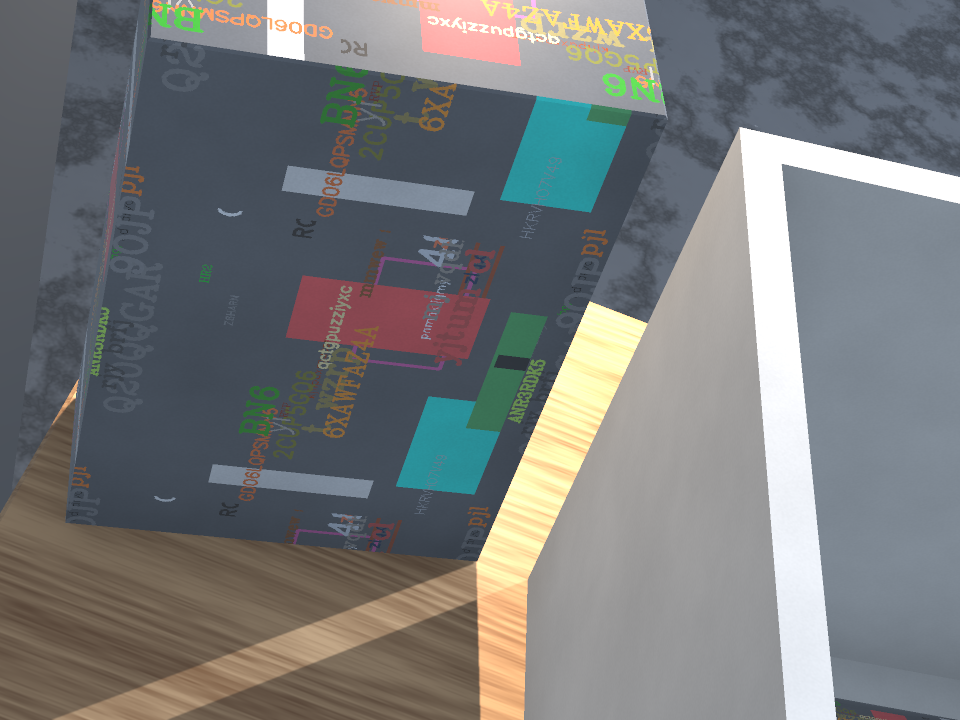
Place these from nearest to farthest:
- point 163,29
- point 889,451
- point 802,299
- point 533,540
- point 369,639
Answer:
point 163,29, point 802,299, point 889,451, point 369,639, point 533,540

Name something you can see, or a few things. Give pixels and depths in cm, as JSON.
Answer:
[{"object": "box", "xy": [350, 261], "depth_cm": 58.8}]

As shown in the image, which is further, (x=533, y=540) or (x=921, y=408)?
(x=533, y=540)

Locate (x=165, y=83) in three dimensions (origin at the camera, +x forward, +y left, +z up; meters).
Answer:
(0.532, 0.084, 0.074)

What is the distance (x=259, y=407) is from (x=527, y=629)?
131mm

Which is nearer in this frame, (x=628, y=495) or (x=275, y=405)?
(x=628, y=495)

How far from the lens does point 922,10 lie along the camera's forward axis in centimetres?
258.8

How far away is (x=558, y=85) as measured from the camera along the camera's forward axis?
551 millimetres

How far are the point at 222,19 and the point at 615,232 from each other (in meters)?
0.133

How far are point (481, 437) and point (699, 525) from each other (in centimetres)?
15.4

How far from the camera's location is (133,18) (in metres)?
2.182

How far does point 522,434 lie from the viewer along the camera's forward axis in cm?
65.5

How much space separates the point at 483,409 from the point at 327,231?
96mm

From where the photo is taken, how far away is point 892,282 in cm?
57.7

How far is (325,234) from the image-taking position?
57.9cm

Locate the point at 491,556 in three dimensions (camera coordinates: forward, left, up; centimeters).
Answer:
(71.2, -0.4, -7.0)

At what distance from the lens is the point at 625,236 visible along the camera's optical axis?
215.1cm

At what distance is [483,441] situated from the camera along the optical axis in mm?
656
